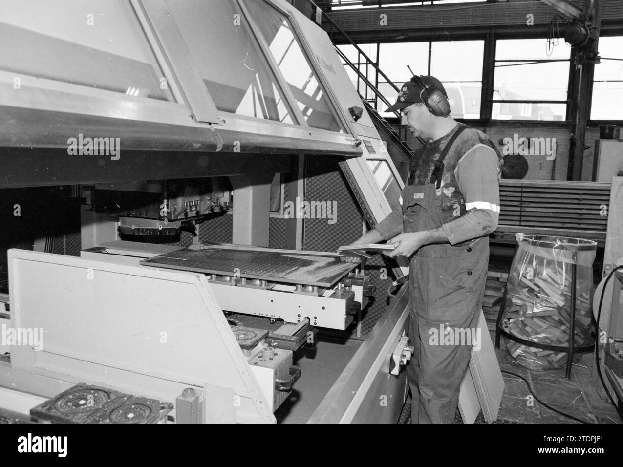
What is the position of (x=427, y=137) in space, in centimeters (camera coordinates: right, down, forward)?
(54, -45, 221)

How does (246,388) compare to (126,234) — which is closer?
(246,388)

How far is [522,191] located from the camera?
5.41m

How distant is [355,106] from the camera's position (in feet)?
9.76

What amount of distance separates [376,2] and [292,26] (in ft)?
26.3

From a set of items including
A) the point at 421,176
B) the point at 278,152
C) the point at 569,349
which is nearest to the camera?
the point at 278,152

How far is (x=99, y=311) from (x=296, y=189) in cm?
236

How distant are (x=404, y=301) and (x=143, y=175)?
51.5 inches

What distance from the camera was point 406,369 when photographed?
7.94 ft

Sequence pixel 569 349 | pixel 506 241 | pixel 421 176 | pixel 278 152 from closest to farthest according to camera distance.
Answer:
pixel 278 152 < pixel 421 176 < pixel 569 349 < pixel 506 241

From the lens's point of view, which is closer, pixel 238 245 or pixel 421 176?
pixel 421 176

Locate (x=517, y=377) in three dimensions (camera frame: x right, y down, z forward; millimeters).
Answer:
(1579, 1108, 3657)

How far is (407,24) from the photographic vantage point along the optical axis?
9.52m

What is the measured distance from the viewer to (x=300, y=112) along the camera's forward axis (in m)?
2.22

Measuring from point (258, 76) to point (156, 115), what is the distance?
3.31 ft

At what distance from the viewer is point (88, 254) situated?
2.11 metres

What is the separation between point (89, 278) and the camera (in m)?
1.18

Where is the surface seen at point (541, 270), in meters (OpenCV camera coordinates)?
(1.86, 0.30, 3.85)

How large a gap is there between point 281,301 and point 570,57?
9103 millimetres

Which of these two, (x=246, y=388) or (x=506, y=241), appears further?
(x=506, y=241)

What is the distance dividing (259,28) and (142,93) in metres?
1.21

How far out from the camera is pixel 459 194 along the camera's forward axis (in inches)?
79.6

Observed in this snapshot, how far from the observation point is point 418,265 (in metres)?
2.14
